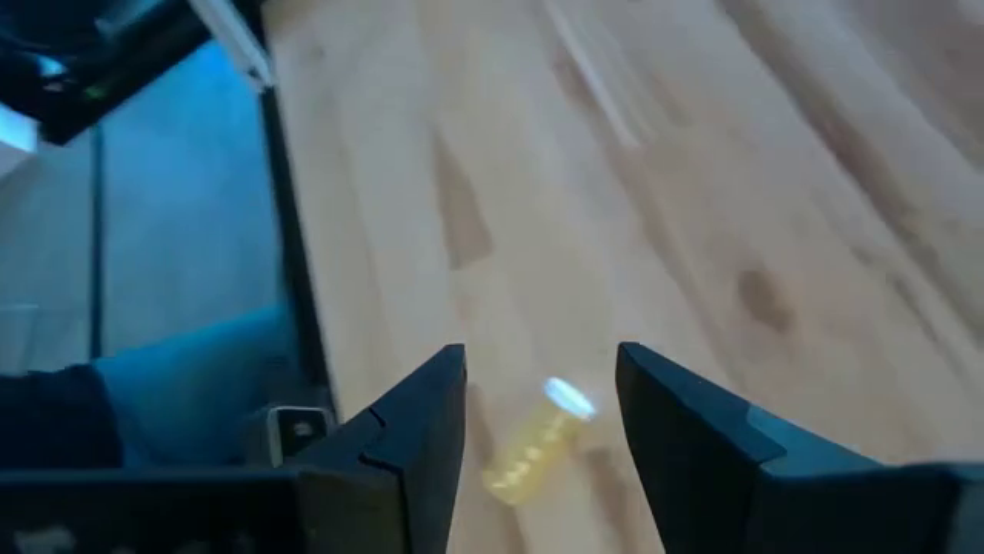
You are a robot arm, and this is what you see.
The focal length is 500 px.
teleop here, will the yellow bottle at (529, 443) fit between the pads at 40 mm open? yes
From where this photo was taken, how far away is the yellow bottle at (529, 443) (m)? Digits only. 0.262
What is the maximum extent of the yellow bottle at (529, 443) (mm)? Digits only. 72
